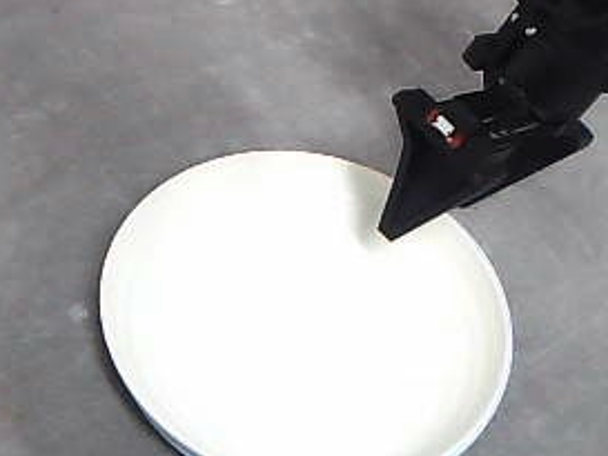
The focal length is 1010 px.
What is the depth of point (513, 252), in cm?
58.3
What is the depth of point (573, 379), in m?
0.538
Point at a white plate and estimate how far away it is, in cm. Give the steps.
Pixel: (321, 361)
Opposite edges: (128, 215), (475, 436)
Size in the image = √((475 - 128)² + (436 - 215)²) = 411 px
True size ≈ 20.9 cm
Depth = focal length · true size / size in the image = 1010 · 20.9 / 411 = 51.4 cm
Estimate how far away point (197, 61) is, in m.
0.623
